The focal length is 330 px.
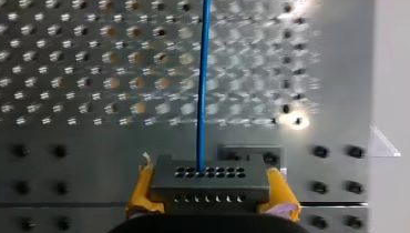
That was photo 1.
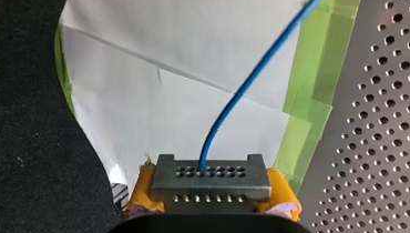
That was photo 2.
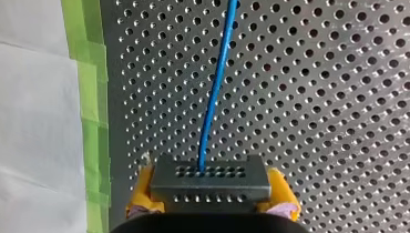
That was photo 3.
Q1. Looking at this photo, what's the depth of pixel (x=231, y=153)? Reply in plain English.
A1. 16.7 in, roughly.

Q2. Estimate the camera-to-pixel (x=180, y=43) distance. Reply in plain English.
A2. Around 14.8 in.

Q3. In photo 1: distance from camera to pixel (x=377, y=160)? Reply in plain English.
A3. It's 11.7 in away.

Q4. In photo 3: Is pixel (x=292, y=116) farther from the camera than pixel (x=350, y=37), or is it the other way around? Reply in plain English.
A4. Pixel (x=292, y=116), I'd say.

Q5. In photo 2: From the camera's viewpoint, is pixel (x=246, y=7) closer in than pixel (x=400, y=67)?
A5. No.

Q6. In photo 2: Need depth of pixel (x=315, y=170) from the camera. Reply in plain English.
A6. Its depth is about 16.1 in.

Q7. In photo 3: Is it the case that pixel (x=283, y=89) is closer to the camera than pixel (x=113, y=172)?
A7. Yes.

